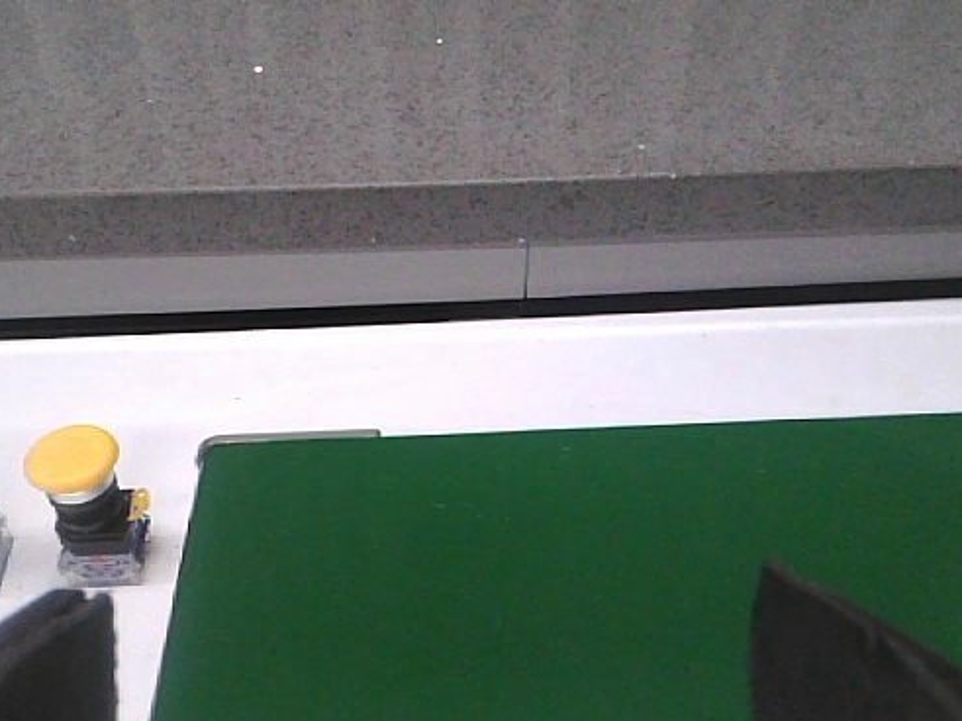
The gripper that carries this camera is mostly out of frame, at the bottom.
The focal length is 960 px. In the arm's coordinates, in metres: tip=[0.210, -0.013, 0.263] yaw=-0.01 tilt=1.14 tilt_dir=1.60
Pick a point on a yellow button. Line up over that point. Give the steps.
Yellow button: at (73, 459)
Where the gripper would land: below the image
Offset right in the image ~ -0.162 m
Offset up in the image ~ 0.219 m
Image right, in the arm's axes = (cos(yaw), sin(yaw)) = (cos(-0.01), sin(-0.01)) = (1.000, -0.010)
Image up, in the arm's axes = (-sin(yaw), cos(yaw)) = (0.010, 1.000)
Move = offset right * image right + offset up * image up = -0.162 * (1.000, -0.010) + 0.219 * (0.010, 1.000) = (-0.160, 0.221) m
Target = tip + move = (0.210, -0.013) + (-0.160, 0.221) = (0.050, 0.208) m
Length of the move = sqrt((-0.160)**2 + 0.221**2) = 0.273 m
Lined up to begin with (within 0.02 m)? 0.273 >= 0.02, so no
